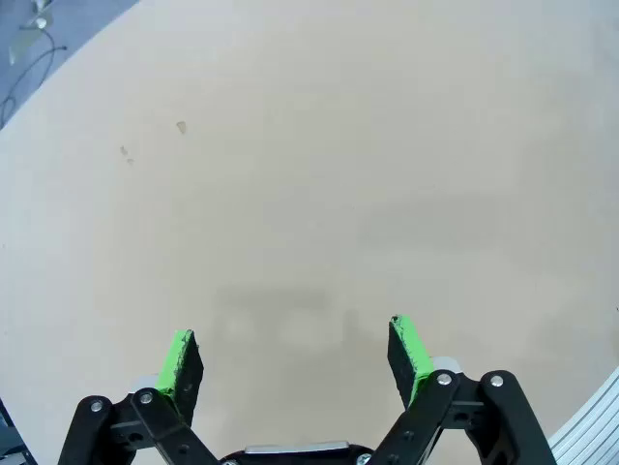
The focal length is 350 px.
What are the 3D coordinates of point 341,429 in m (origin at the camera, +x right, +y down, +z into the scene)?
(0.019, 0.132, 0.235)

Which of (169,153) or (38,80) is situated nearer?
(169,153)

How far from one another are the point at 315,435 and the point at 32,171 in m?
0.377

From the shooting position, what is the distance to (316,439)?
236mm

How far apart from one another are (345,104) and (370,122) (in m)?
0.025

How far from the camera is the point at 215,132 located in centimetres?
26.5

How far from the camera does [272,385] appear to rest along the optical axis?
0.796 feet

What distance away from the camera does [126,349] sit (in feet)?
0.832

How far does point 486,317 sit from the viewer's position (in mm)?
235

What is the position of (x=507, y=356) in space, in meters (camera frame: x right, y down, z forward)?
(0.145, 0.080, 0.230)

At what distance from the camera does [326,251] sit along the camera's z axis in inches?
9.85

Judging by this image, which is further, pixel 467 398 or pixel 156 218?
pixel 156 218

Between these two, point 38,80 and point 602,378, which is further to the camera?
point 38,80

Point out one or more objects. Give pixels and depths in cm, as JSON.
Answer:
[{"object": "bare beige tabletop", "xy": [320, 156], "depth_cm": 25.7}]

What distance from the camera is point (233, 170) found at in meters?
0.261

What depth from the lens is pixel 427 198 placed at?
0.247m

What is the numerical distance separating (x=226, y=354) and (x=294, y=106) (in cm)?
19.9

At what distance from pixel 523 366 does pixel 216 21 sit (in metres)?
0.403
